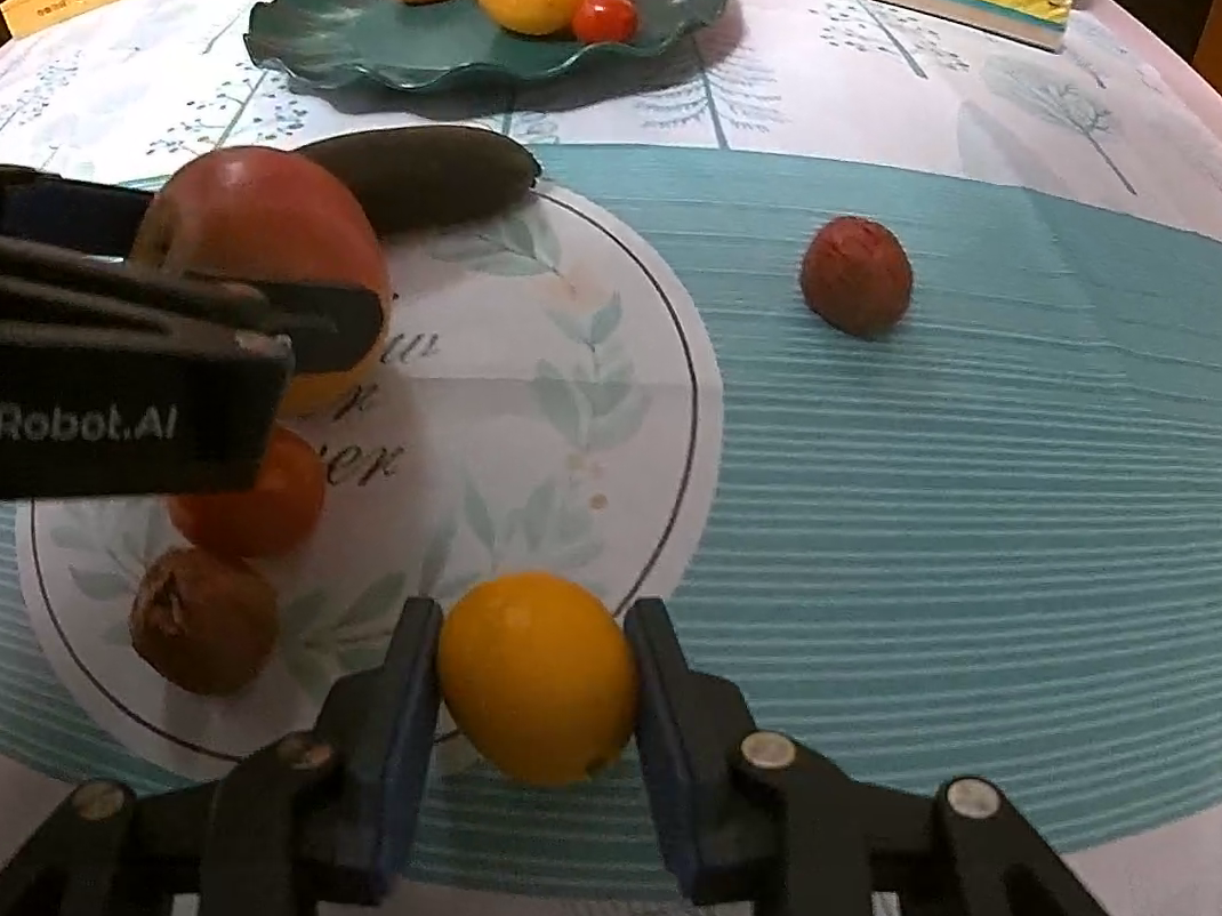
> What width must the gripper clear to close on the small yellow-orange fruit?
The real-world width of the small yellow-orange fruit is close to 0.029 m.
> Range to the small yellow-orange fruit?
Along the camera's viewing axis, the small yellow-orange fruit is 0.096 m out.
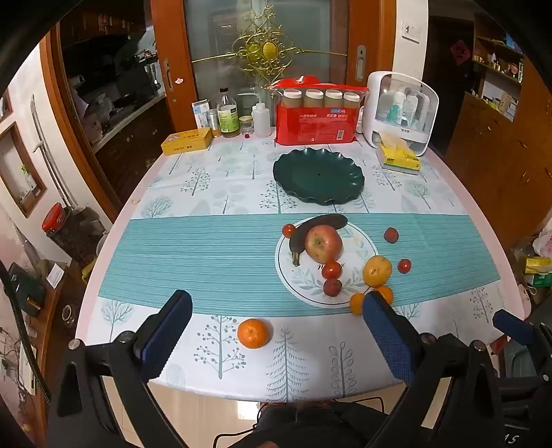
> What width must the gripper clear to close on the red apple?
The real-world width of the red apple is close to 0.062 m.
> Range to the blackened banana?
Along the camera's viewing axis, the blackened banana is 0.396 m out.
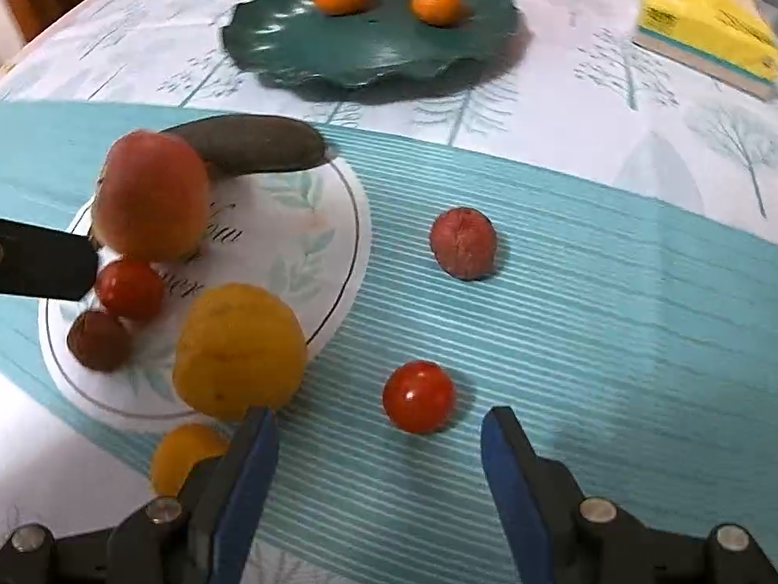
> What width must the gripper clear to close on the lychee?
The real-world width of the lychee is close to 0.031 m.
> Range to the loose tomato?
Along the camera's viewing axis, the loose tomato is 0.174 m out.
